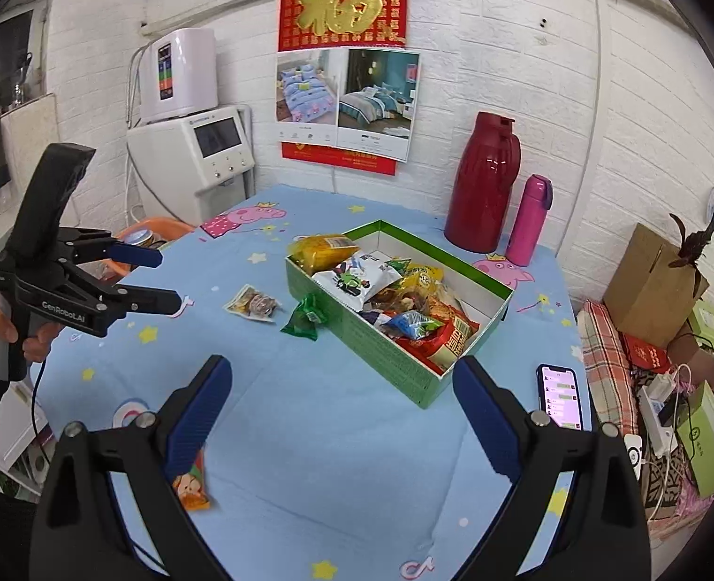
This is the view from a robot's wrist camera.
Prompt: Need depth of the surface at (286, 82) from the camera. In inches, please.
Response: 25.0 inches

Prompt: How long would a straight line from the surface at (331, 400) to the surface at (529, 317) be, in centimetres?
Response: 36.1 centimetres

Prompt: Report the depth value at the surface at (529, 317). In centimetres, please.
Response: 44.0 centimetres

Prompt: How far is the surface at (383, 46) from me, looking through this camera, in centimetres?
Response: 49.8 centimetres

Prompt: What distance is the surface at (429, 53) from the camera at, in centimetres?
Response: 48.8 centimetres

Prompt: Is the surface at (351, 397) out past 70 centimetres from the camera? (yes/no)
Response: No

